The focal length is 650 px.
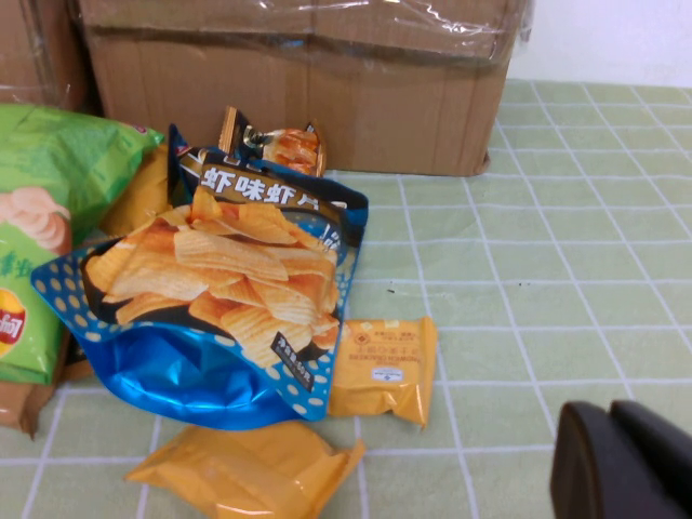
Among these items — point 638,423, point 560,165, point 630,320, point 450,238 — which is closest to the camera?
point 638,423

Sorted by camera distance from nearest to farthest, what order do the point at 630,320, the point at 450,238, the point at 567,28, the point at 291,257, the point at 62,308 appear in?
the point at 62,308 → the point at 291,257 → the point at 630,320 → the point at 450,238 → the point at 567,28

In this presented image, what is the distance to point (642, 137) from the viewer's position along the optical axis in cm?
57.1

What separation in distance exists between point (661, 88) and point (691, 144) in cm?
10.7

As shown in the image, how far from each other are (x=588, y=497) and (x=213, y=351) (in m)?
0.195

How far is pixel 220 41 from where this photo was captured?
1.416 ft

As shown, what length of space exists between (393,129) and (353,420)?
0.762 ft

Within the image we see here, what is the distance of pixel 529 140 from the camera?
55.6 cm

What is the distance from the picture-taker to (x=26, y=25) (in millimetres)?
397

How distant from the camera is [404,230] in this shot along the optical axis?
0.449 meters

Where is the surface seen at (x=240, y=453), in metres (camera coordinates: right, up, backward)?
(-0.044, -0.077, -0.282)

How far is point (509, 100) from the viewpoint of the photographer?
0.609 metres

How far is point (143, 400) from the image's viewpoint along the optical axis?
28.6 cm

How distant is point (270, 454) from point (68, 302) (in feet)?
0.355

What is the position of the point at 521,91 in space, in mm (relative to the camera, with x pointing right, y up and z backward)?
(168, 174, -624)

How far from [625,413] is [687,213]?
17.28 inches

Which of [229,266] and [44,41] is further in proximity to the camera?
[44,41]

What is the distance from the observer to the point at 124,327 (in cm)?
27.0

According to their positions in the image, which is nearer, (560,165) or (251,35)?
(251,35)

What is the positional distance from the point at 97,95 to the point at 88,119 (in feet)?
0.378

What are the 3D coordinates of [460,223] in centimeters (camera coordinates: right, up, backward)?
(8.1, 3.6, -46.1)

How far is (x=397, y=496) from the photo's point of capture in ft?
0.990

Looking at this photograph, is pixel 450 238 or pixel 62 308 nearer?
pixel 62 308
